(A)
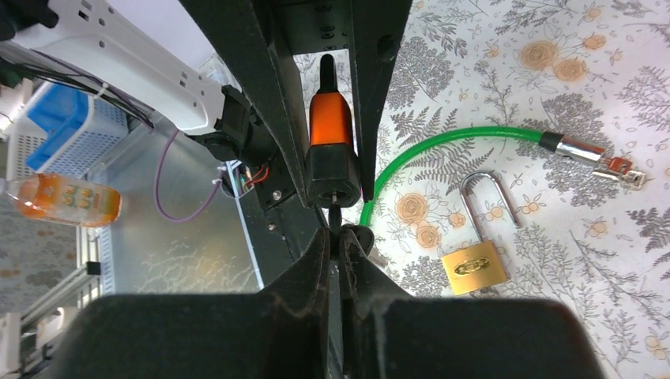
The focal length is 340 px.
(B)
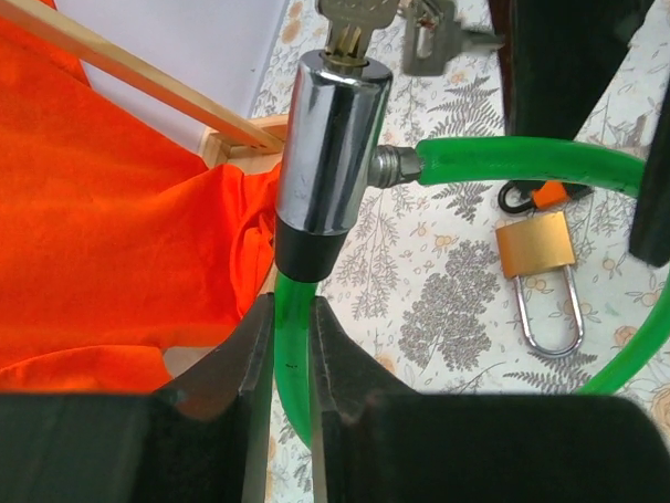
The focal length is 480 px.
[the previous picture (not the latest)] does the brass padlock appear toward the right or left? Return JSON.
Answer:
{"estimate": "right"}
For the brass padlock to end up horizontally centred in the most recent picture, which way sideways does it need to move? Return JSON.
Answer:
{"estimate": "left"}
